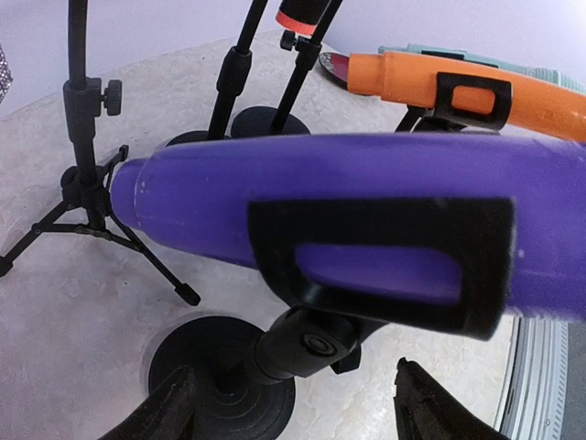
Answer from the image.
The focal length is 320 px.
1. Suppose this photo were printed on window glass so it reads correctly from indoors. Seen from outdoors, is the orange mic at [299, 16] to the right or left of the orange microphone at [491, 96]?
right
2. Keeping the orange mic at [299, 16] visible while masking the orange microphone at [491, 96], from which side of the image should a card slide in: right or left?
right
3. If the tripod stand at [84, 190] were pushed directly away from the centre of the photo, which way would it move in the image, left or right?
left
4. If the photo is revealed on screen with an upward wipe, which of the orange microphone at [491, 96] or the orange mic at [299, 16] shows up first?
the orange microphone
